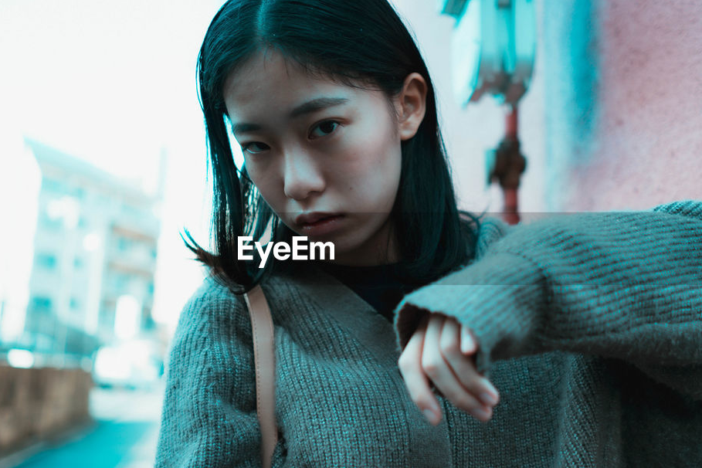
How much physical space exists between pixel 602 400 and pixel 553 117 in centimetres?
141

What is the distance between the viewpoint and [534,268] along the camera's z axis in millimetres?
688

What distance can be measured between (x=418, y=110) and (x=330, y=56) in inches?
10.1

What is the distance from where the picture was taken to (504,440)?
990 millimetres

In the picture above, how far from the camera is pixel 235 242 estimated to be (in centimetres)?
120

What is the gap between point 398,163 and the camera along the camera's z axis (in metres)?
1.13

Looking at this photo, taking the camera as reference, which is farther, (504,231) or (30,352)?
(30,352)

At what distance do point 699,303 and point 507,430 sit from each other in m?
0.37

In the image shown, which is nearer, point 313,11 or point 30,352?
point 313,11

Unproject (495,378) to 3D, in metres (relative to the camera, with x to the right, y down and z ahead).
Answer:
(0.23, 0.23, 1.02)

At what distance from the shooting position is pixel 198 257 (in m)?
1.18

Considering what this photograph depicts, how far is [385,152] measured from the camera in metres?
1.08

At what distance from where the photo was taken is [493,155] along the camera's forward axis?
2270 millimetres

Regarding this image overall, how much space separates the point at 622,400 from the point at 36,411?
8.08 metres

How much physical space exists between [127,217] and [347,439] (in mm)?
37580

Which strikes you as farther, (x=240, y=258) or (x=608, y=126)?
(x=608, y=126)

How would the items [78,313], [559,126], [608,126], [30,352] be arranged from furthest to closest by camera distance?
[78,313] > [30,352] > [559,126] > [608,126]

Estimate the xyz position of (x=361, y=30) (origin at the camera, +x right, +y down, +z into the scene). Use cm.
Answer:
(2, -35, 111)

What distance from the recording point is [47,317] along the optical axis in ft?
31.9

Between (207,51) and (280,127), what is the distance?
0.24m

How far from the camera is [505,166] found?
2252 mm

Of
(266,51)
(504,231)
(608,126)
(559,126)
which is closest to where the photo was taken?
(266,51)

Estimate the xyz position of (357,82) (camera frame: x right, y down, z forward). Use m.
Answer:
(0.01, -0.25, 1.06)
